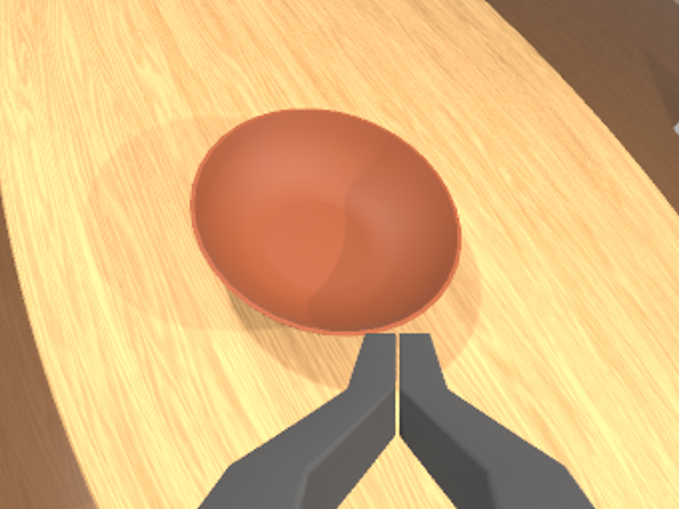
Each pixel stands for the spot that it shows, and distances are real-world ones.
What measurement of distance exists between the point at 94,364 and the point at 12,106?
9.93 inches

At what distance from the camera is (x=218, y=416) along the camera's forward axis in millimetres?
311

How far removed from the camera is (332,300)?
1.203ft

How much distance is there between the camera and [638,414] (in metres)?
0.38

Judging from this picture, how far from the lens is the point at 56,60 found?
17.06 inches

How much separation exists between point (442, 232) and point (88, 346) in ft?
0.84

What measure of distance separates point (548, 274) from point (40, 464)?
3.390ft

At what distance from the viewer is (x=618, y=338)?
1.365 feet

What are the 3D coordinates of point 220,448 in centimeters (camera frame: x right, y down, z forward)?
(-7.3, 11.6, 30.1)

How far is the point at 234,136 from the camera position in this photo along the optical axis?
0.37 meters

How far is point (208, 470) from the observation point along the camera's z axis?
29.2 cm

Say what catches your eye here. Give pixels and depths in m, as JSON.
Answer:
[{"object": "bowl", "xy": [326, 222], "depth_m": 0.402}]

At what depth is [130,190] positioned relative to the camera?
0.38m

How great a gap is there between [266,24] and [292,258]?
289 millimetres

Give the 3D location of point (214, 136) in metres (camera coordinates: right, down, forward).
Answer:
(-0.104, -0.097, 0.427)
